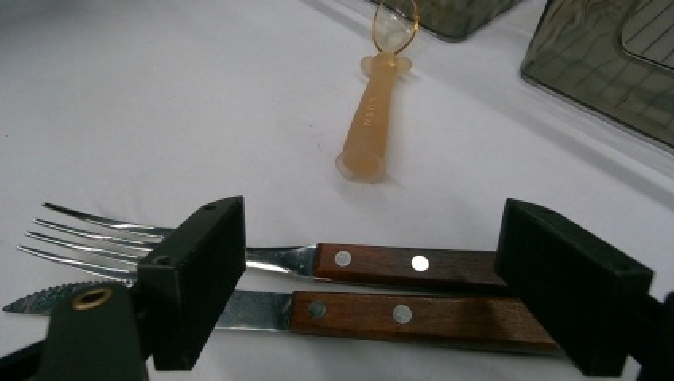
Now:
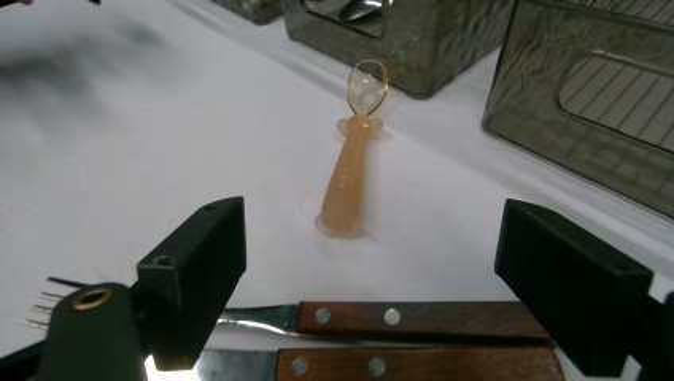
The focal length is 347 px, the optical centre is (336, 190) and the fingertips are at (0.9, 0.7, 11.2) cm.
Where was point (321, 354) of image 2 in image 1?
[341, 298]
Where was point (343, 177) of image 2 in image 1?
[368, 115]
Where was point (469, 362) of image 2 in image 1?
[504, 314]
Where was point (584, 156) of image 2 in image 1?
[636, 107]
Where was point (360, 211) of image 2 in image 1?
[385, 153]
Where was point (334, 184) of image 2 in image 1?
[358, 123]
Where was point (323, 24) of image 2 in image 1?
out of view
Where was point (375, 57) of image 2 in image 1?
out of view
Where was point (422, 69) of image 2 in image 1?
[456, 8]
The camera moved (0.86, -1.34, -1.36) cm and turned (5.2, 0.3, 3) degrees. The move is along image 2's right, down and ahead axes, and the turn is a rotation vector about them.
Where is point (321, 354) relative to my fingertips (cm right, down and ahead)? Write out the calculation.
In image 1: (341, 298)
Lens distortion: small
With the camera's turn undone = (341, 298) rotated by (-5.2, -0.3, -3) degrees = (346, 333)
Parallax in x = 346 − 321 = 25 px
Pixels from centre = 346 − 336 = 10 px
Depth = (focal length × move right − pixels from centre × move ahead) ÷ parallax = (347 × 0.86 − 10 × (-1.36)) ÷ 25 = (298.42 − (-13.6)) ÷ 25 = 312.02 ÷ 25 = 12.5 cm
Right of the camera = (x − centre x) × depth ÷ focal length = (321 − 336) × 12.5 ÷ 347 = -0.5 cm
Down from the camera = (y − centre y) × depth ÷ focal length = (354 − 190) × 12.5 ÷ 347 = 5.9 cm
From the fingertips = (right, down, depth) − fingertips = (-0.5, 5.9, 12.5) − (0.9, 0.7, 11.2) = (-1.4, 5.2, 1.3) cm
If I closed now, would that point be between the fingertips? no
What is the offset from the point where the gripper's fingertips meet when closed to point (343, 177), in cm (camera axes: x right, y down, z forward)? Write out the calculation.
In image 1: (368, 115)
Lens distortion: small
With the camera's turn undone = (368, 115) rotated by (-5.2, -0.3, -3) degrees = (363, 146)
Parallax in y = 146 − 177 = -31 px
Pixels from centre = 146 − 190 = -44 px
Depth = (focal length × move down − pixels from centre × move ahead) ÷ parallax = (347 × (-1.34) − (-44) × (-1.36)) ÷ (-31) = (-464.98 − 59.84) ÷ (-31) = -524.82 ÷ (-31) = 16.9 cm
Right of the camera = (x − centre x) × depth ÷ focal length = (343 − 336) × 16.9 ÷ 347 = 0.3 cm
Down from the camera = (y − centre y) × depth ÷ focal length = (177 − 190) × 16.9 ÷ 347 = -0.6 cm
From the fingertips = (right, down, depth) − fingertips = (0.3, -0.6, 16.9) − (0.9, 0.7, 11.2) = (-0.6, -1.3, 5.7) cm
If I closed now, would that point be between the fingertips? no
